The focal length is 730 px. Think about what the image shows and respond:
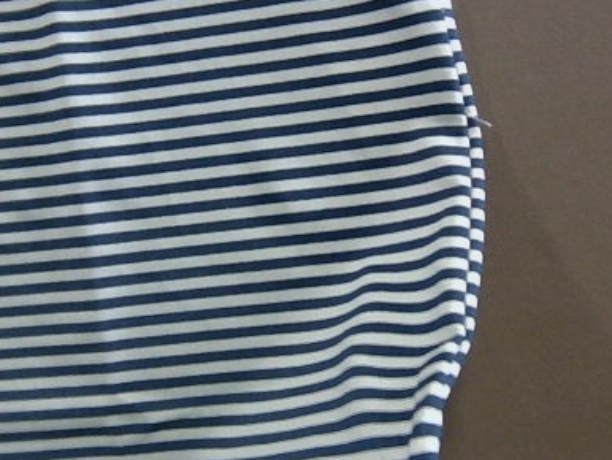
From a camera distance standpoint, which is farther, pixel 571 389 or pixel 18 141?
pixel 18 141

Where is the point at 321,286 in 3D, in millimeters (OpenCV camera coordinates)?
(4, 16, 211)

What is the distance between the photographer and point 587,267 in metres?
0.20

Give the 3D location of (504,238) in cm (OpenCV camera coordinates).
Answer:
(5.6, 0.3, 20.4)

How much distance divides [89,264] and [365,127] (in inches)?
3.53

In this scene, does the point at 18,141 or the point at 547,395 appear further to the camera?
the point at 18,141

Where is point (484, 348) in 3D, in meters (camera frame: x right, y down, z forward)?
(0.051, 0.034, 0.205)

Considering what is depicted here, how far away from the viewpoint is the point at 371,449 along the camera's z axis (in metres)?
0.20

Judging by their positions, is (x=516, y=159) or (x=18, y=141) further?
(x=18, y=141)

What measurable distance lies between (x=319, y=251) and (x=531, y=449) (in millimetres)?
82

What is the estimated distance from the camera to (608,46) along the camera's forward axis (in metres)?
0.20

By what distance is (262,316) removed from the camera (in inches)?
8.36

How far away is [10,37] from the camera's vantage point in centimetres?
22.6

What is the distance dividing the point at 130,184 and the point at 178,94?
3.0cm

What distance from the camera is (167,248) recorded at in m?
0.22

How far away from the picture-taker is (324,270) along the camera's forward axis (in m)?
0.21

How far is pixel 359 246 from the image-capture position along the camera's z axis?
21.0 centimetres

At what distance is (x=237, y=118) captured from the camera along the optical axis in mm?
216

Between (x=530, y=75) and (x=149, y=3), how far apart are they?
0.374 ft

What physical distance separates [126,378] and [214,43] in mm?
101

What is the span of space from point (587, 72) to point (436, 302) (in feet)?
0.25
